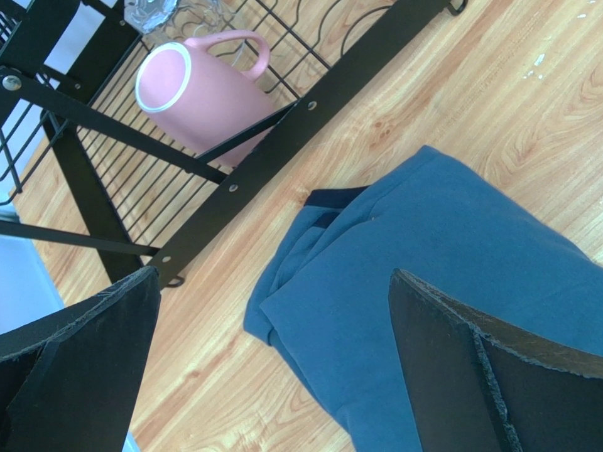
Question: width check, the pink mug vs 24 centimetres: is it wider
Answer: no

